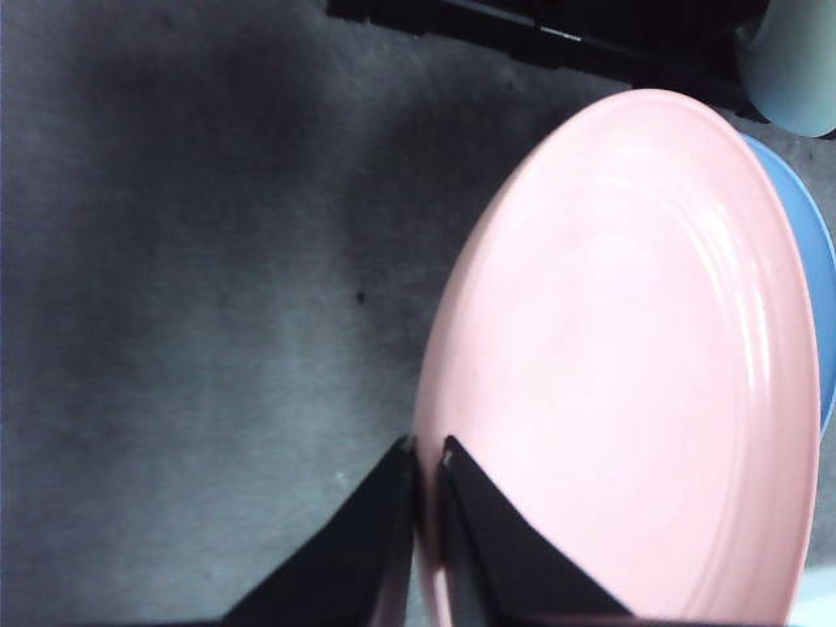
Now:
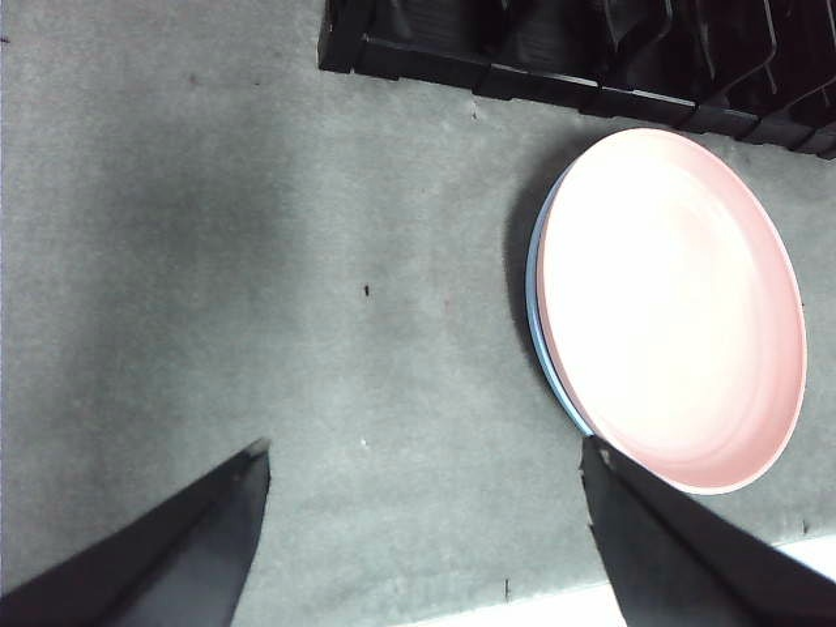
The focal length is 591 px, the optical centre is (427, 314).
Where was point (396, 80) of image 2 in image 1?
[420, 35]
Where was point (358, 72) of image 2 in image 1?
[375, 22]
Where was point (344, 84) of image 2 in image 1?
[356, 36]
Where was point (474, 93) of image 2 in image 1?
[513, 58]
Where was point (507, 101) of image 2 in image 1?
[552, 70]
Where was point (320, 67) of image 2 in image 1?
[328, 12]
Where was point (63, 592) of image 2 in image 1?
on the gripper
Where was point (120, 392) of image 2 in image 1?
[55, 414]
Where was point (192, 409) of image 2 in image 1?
[141, 436]
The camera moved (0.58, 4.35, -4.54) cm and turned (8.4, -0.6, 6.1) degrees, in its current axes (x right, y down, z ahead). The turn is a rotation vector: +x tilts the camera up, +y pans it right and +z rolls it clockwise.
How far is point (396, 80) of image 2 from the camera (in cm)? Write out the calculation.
In image 1: (420, 35)
Lens distortion: small
Without the rotation = (420, 35) rotated by (-8.4, 0.6, -6.1) degrees = (403, 137)
Shift in y = 137 - 80 = 57 px
Pixels from centre = 137 - 314 = -177 px
Depth = (focal length * move down - pixels from centre * move ahead) / shift = (591 * 4.35 - (-177) * (-4.54)) / 57 = (2570.85 - 803.58) / 57 = 1767.27 / 57 = 31.0 cm
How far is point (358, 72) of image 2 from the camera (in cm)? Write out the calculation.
In image 1: (375, 22)
Lens distortion: small
Without the rotation = (375, 22) rotated by (-8.4, 0.6, -6.1) degrees = (360, 130)
Shift in y = 130 - 72 = 58 px
Pixels from centre = 130 - 314 = -184 px
Depth = (focal length * move down - pixels from centre * move ahead) / shift = (591 * 4.35 - (-184) * (-4.54)) / 58 = (2570.85 - 835.36) / 58 = 1735.49 / 58 = 29.9 cm
